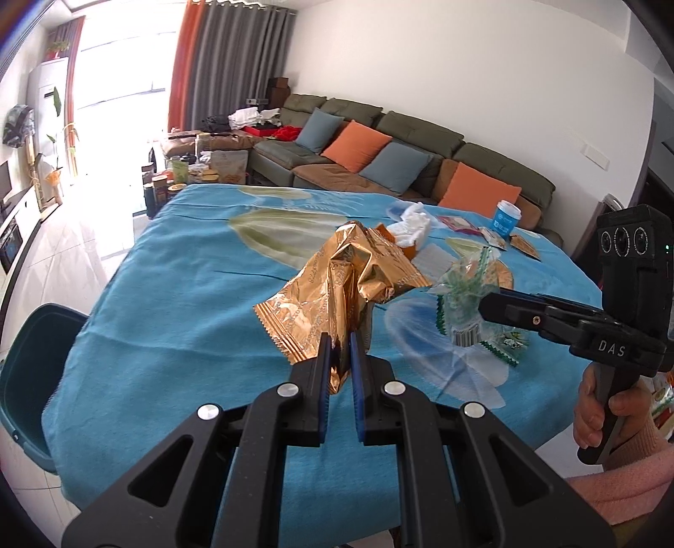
Input: Please tell me the depth of the paper cup located at (507,217) as seen from the camera. Answer in inches. Tell me briefly.
Output: Close to 18.1 inches.
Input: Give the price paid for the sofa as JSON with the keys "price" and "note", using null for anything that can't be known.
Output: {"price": null, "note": "The photo can't show what the sofa cost."}
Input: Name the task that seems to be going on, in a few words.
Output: Clearing wrappers off a table
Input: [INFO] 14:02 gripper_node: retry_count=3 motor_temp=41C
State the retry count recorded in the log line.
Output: 3 retries
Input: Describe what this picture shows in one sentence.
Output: A black gripper holds a crinkled gold foil wrapper over a table with a blue flowered cloth, while a hand holds another black gripper at the right and a sofa with orange and blue-grey cushions stands behind.
